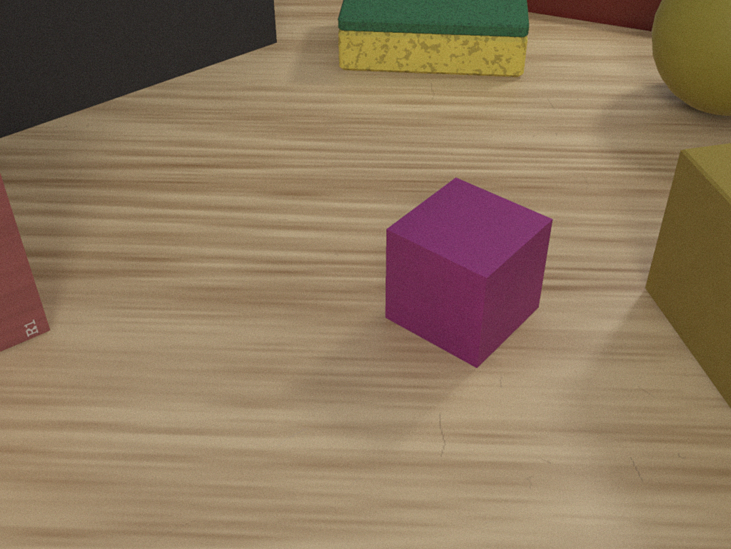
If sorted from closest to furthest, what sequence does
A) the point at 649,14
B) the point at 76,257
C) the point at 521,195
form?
1. the point at 76,257
2. the point at 521,195
3. the point at 649,14

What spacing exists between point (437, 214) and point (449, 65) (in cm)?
16.1

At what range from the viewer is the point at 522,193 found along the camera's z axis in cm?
34.0

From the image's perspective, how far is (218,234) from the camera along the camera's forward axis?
32.1cm

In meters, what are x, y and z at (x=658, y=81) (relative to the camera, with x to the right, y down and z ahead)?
(0.135, -0.088, 0.408)

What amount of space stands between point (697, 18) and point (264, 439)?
23.7cm

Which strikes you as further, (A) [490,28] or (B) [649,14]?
(B) [649,14]

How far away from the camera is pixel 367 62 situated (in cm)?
41.2

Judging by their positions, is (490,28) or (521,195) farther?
(490,28)

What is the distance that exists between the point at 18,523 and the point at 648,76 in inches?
12.85

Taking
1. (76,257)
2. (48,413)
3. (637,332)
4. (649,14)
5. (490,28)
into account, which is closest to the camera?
(48,413)

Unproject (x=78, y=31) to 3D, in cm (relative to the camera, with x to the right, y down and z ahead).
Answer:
(-12.0, -10.2, 37.2)

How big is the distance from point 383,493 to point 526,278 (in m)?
0.080

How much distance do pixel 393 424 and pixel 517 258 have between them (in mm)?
59

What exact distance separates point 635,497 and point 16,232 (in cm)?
18.7

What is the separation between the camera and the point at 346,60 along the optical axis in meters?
0.413

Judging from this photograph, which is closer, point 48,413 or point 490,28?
point 48,413

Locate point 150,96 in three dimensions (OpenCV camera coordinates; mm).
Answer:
(-97, -80, 400)

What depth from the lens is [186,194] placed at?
34.0 cm

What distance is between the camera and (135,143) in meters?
0.369

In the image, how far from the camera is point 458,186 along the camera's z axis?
0.280 metres

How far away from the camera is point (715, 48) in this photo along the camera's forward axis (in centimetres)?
34.4

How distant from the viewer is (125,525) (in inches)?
8.93
